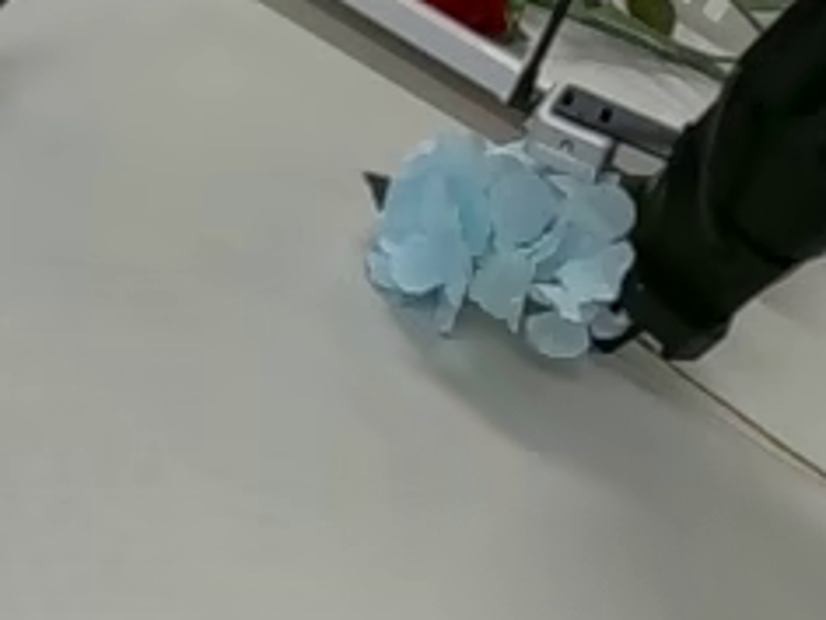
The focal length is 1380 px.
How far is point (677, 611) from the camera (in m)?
0.605
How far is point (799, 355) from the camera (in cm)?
79.6
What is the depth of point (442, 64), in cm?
83.7
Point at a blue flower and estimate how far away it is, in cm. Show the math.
Position in the image: (558, 253)
Edge pixels: (384, 213), (629, 273)
Apparent size = √((629 − 384)² + (273 − 213)²) = 252 px
True size ≈ 12.7 cm
Distance from the camera = focal length × true size ÷ apparent size = 1380 × 12.7 ÷ 252 = 69.5 cm
